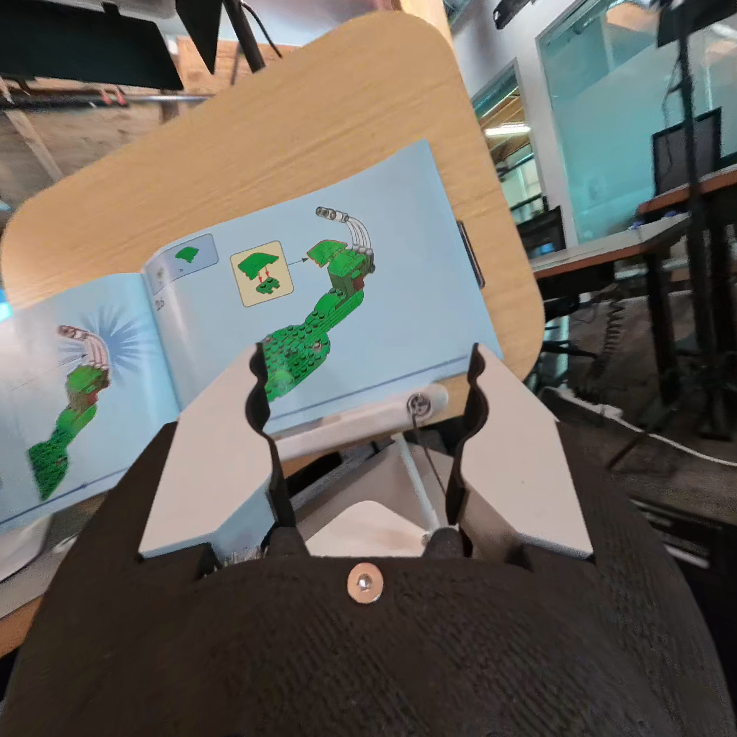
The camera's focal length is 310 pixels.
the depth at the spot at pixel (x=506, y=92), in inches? Maybe 126 in.
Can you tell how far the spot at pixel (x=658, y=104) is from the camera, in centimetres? Looks like 243 cm.
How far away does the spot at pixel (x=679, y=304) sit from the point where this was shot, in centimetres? The spot at pixel (x=679, y=304) sits about 242 cm away.
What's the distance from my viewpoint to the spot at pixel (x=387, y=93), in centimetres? The spot at pixel (x=387, y=93) sits about 17 cm away.
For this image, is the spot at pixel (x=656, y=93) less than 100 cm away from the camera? Nope
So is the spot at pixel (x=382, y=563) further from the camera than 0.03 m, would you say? Yep
